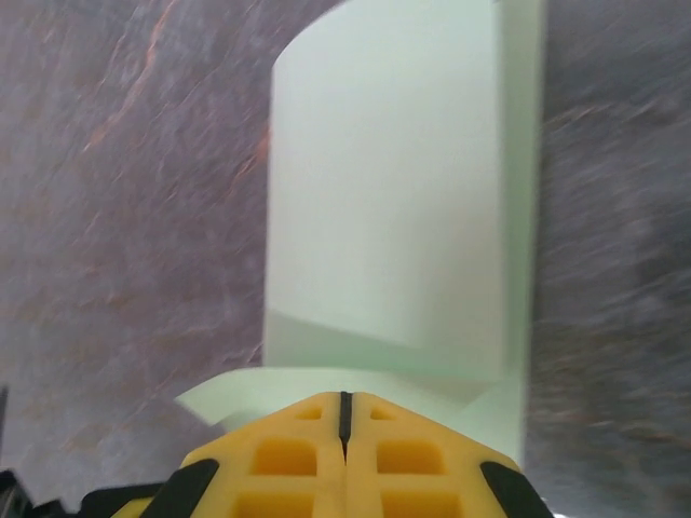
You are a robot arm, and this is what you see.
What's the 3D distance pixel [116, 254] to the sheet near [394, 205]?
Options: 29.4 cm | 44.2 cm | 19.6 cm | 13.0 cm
19.6 cm
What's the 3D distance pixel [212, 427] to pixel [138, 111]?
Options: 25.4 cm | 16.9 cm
16.9 cm
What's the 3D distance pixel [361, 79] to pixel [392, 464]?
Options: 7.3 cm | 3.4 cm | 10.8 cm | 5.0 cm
10.8 cm
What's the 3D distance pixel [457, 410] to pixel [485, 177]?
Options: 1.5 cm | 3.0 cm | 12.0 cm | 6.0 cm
6.0 cm
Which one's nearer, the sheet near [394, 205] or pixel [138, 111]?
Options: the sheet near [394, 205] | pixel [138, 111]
the sheet near [394, 205]
